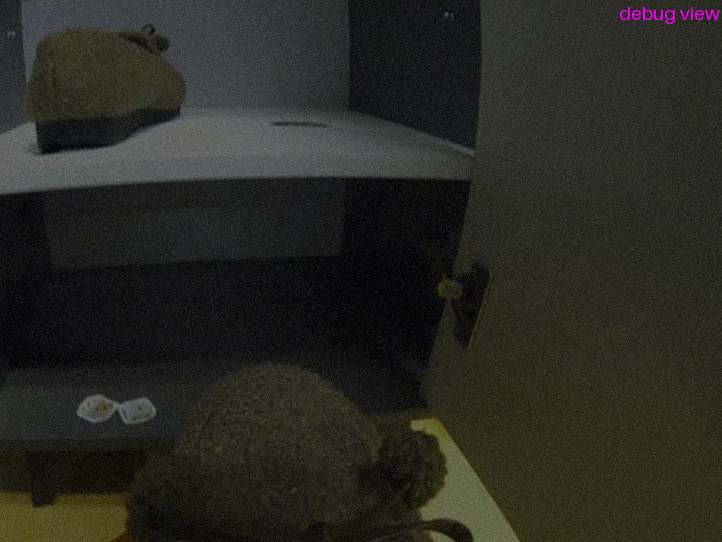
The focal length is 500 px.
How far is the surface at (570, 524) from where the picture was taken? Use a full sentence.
The distance from the camera to the surface at (570, 524) is 0.217 metres.
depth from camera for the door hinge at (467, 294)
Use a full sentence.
The range from the camera to the door hinge at (467, 294) is 0.327 metres.
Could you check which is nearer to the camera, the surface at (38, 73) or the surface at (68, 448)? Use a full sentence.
Out of the surface at (38, 73) and the surface at (68, 448), closest to the camera is the surface at (38, 73).
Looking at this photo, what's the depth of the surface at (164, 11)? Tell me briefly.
The surface at (164, 11) is at a depth of 0.416 metres.
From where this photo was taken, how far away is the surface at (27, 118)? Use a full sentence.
Seen from the camera, the surface at (27, 118) lies at a depth of 0.388 metres.
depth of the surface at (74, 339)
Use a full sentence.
The surface at (74, 339) appears at a camera distance of 0.373 metres.
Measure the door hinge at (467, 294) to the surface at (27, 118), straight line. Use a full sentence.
The distance of the door hinge at (467, 294) from the surface at (27, 118) is about 0.427 metres.
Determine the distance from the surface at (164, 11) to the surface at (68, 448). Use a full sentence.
The straight-line distance between the surface at (164, 11) and the surface at (68, 448) is 0.464 metres.
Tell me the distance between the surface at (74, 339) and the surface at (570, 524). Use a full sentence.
Going straight from the surface at (74, 339) to the surface at (570, 524) covers 0.401 metres.
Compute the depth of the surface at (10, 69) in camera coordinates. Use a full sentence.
The range from the camera to the surface at (10, 69) is 0.339 metres.
